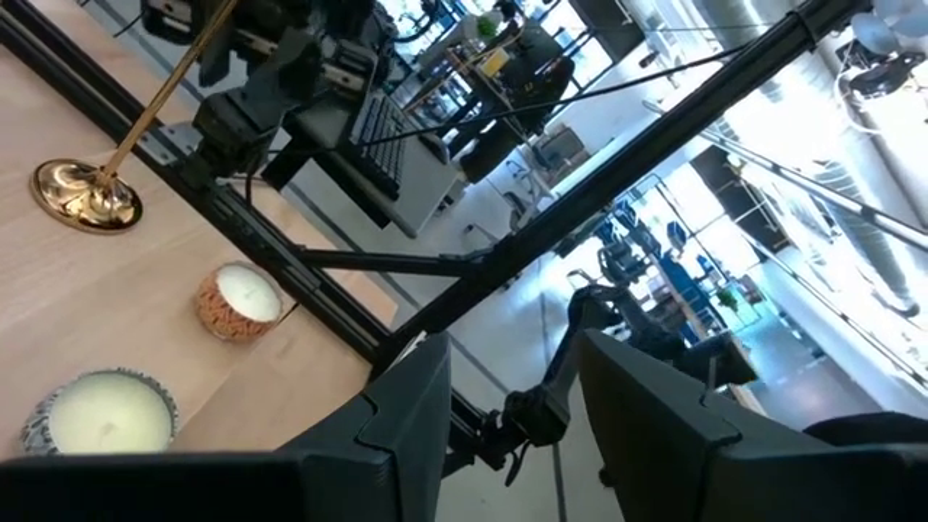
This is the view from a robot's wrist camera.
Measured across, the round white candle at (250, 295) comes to 5.7 cm.
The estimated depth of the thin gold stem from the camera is 36.0 cm.
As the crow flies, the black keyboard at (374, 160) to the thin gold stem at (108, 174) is 60.1 cm.
